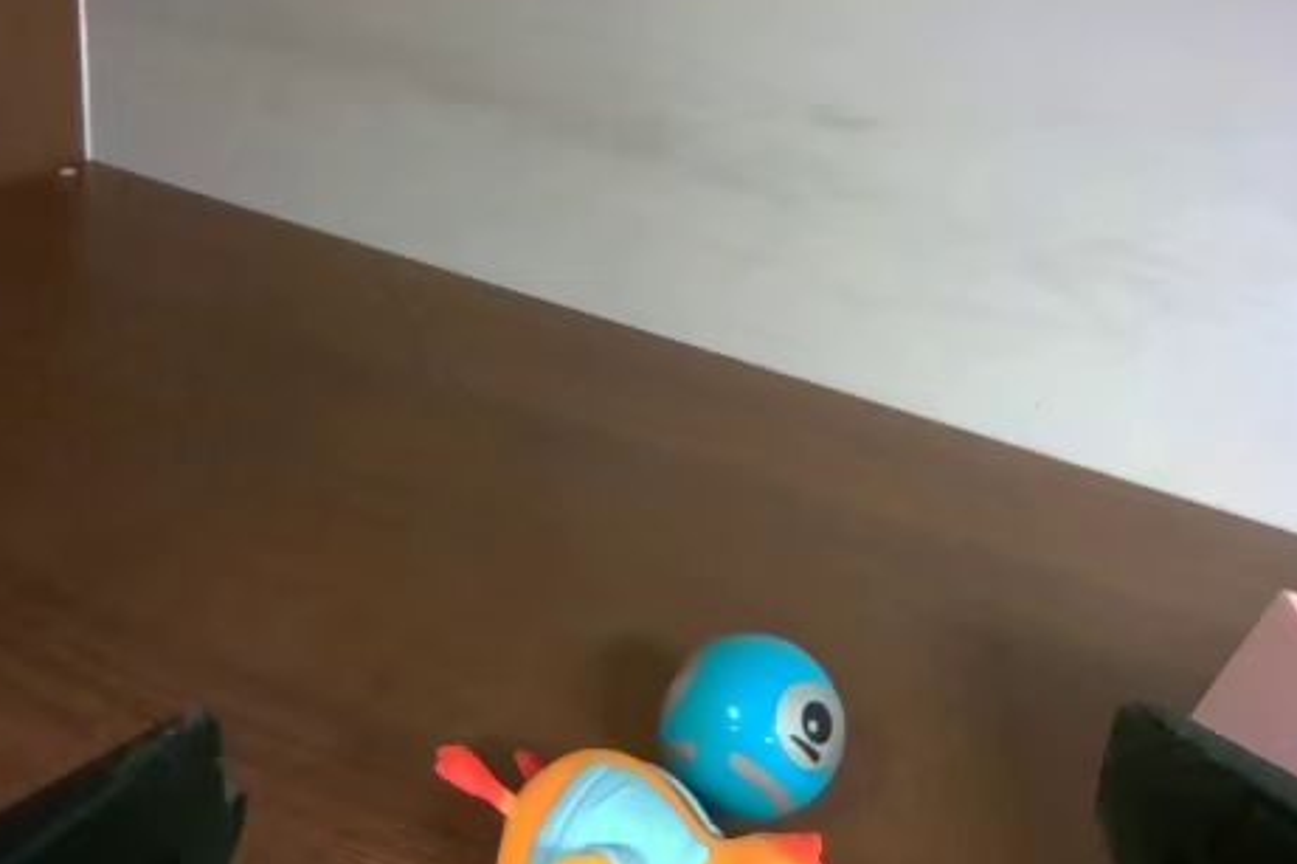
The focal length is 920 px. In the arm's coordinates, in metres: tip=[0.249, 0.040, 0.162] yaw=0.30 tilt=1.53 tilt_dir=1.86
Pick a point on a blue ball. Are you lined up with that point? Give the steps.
Blue ball: pixel (752, 710)
Spot straight below the gripper: below the image
Offset right in the image ≈ 0.053 m
Offset up in the image ≈ 0.134 m
Image right, in the arm's axes = (cos(yaw), sin(yaw)) = (cos(0.30), sin(0.30)) = (0.955, 0.296)
Image up, in the arm's axes = (-sin(yaw), cos(yaw)) = (-0.296, 0.955)
Move = offset right × image right + offset up × image up = 0.053 × (0.955, 0.296) + 0.134 × (-0.296, 0.955) = (0.011, 0.144) m
Goal = tip + move = (0.249, 0.040) + (0.011, 0.144) = (0.260, 0.184) m
Distance to move = √(0.011² + 0.144²) = 0.144 m
Lined up (within 0.02 m)? 0.144 ≥ 0.02, so no
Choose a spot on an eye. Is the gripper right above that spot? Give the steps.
Eye: pixel (808, 713)
Spot straight below the gripper: below the image
Offset right in the image ≈ 0.071 m
Offset up in the image ≈ 0.136 m
Image right, in the arm's axes = (cos(yaw), sin(yaw)) = (cos(0.30), sin(0.30)) = (0.955, 0.296)
Image up, in the arm's axes = (-sin(yaw), cos(yaw)) = (-0.296, 0.955)
Move = offset right × image right + offset up × image up = 0.071 × (0.955, 0.296) + 0.136 × (-0.296, 0.955) = (0.028, 0.151) m
Goal = tip + move = (0.249, 0.040) + (0.028, 0.151) = (0.277, 0.191) m
Distance to move = √(0.028² + 0.151²) = 0.154 m
Lined up (within 0.02 m)? 0.154 ≥ 0.02, so no
